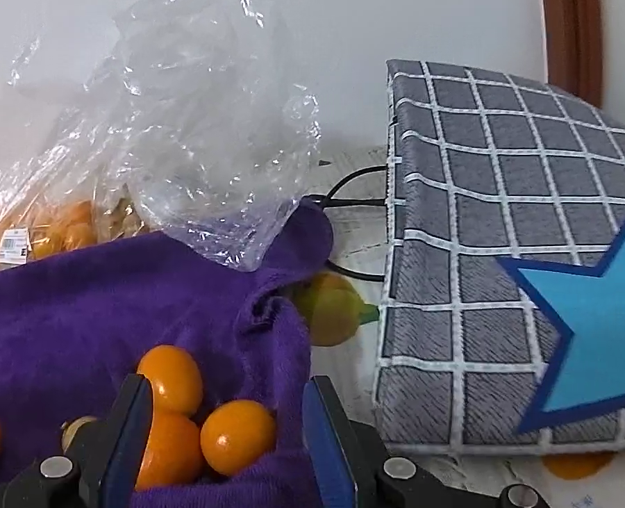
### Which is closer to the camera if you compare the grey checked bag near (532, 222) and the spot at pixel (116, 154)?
the grey checked bag near (532, 222)

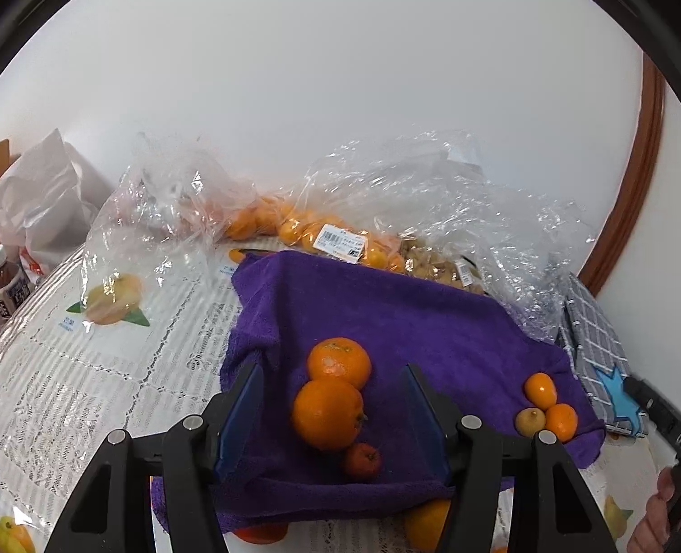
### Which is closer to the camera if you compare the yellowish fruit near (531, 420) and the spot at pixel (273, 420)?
the spot at pixel (273, 420)

